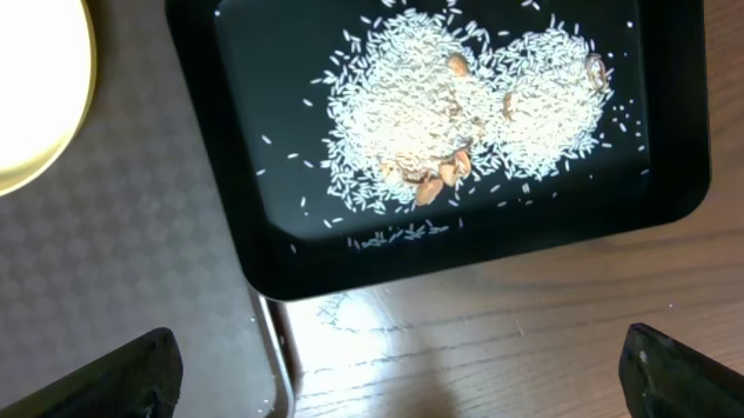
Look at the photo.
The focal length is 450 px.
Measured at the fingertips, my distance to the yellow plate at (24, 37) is twelve inches.
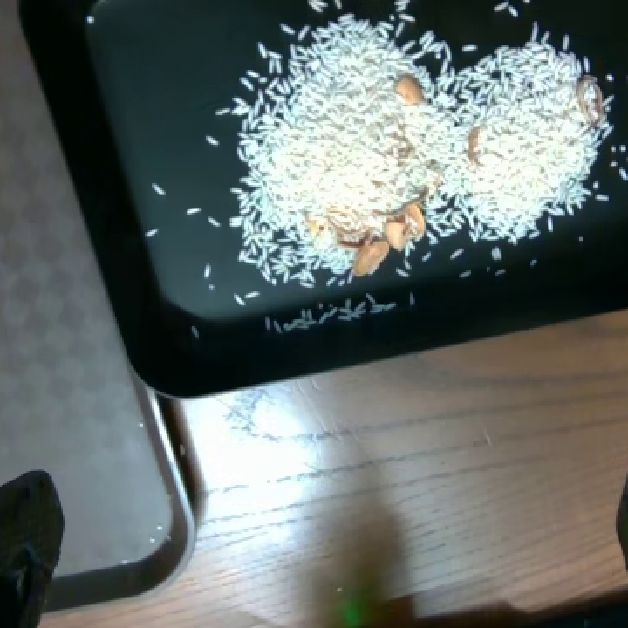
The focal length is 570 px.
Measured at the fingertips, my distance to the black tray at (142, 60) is nine inches.
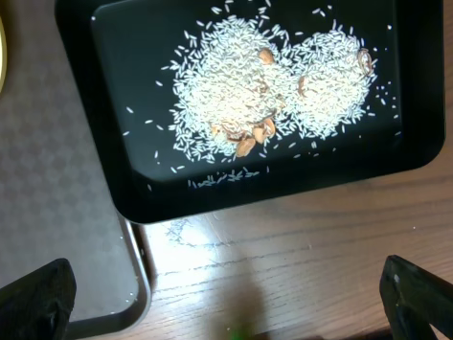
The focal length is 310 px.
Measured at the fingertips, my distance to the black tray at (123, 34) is nine inches.
